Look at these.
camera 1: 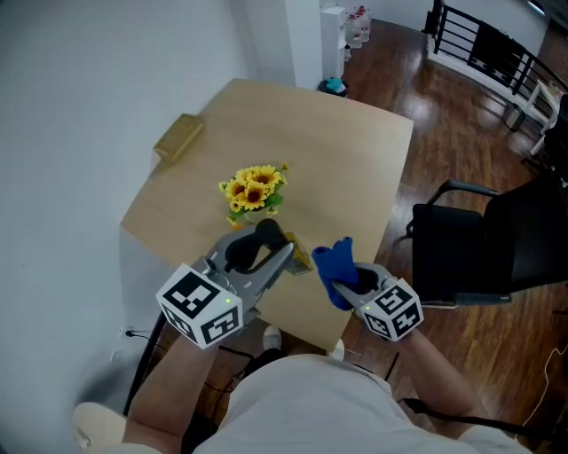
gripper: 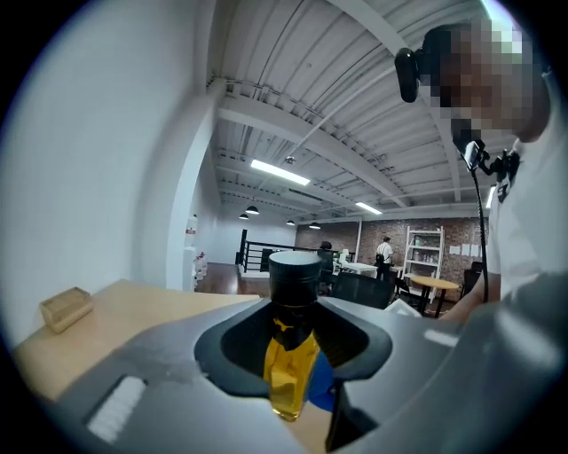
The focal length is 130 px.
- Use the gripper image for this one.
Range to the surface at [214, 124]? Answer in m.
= 1.38
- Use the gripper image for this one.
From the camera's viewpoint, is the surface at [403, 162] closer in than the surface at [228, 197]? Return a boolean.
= True
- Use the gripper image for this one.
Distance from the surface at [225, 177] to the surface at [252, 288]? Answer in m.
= 3.59
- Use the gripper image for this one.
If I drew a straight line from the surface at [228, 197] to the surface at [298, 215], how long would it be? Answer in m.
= 2.76
